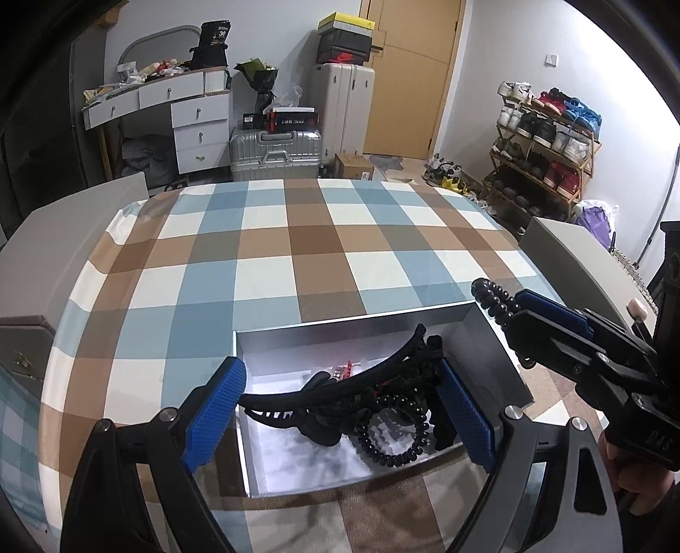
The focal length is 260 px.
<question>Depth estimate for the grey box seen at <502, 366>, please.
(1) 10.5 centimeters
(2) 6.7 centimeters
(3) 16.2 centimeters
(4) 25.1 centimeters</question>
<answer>(3) 16.2 centimeters</answer>
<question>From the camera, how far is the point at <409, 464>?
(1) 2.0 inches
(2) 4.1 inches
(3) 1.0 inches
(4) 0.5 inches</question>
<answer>(2) 4.1 inches</answer>
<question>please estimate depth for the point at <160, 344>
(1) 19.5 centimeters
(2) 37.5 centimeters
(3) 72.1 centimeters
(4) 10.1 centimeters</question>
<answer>(1) 19.5 centimeters</answer>
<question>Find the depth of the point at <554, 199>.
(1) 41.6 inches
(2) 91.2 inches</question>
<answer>(1) 41.6 inches</answer>
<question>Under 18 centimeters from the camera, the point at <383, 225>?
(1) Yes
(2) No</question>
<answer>(2) No</answer>
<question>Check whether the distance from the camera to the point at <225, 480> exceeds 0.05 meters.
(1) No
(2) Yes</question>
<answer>(2) Yes</answer>
